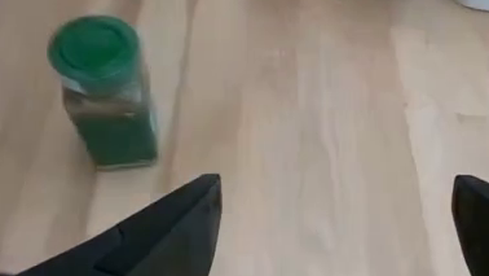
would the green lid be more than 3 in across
nope
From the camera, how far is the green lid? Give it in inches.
About 8.4 in from the camera.
